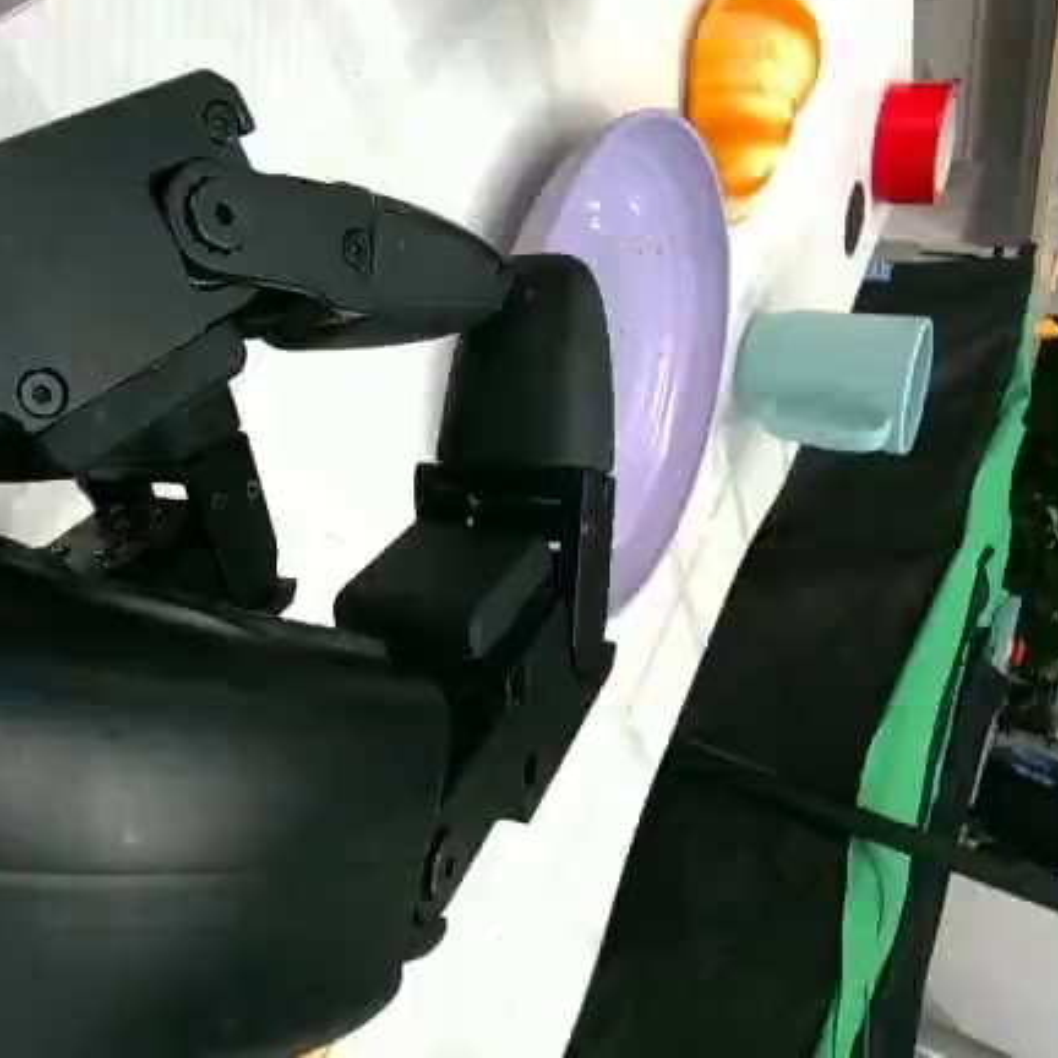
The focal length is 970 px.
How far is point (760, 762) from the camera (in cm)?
88.0
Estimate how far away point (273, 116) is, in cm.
22.1
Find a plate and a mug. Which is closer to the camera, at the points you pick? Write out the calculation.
Plate: pixel (635, 206), depth ≈ 38.4 cm
Mug: pixel (831, 378), depth ≈ 52.5 cm
Comparison: 38.4 < 52.5
Closer to the camera: plate
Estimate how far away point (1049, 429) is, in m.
3.780
